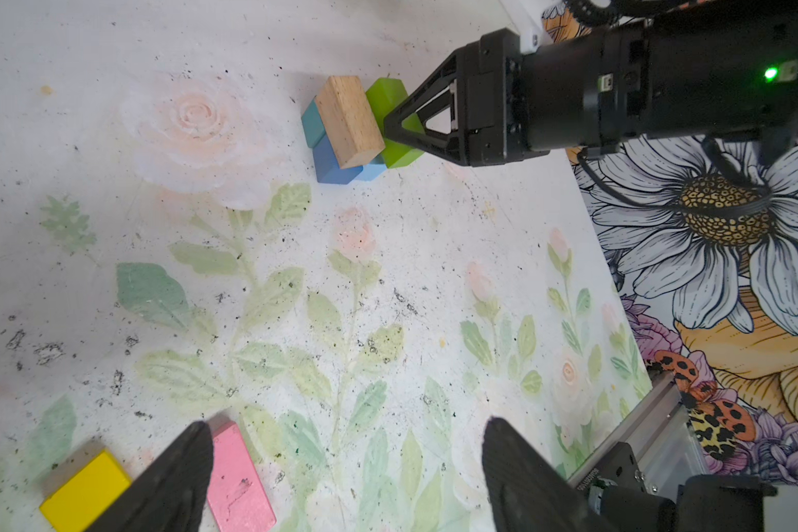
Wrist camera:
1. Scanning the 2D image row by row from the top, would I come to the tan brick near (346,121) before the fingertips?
Yes
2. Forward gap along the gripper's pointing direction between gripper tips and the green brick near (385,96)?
23.3 centimetres
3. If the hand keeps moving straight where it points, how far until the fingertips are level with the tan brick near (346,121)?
21.0 centimetres
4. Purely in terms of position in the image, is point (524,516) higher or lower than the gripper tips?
Lower
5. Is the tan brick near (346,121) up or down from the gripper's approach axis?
Up
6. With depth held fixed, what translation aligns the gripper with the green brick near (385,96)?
Right: 3.1 centimetres, up: 6.2 centimetres
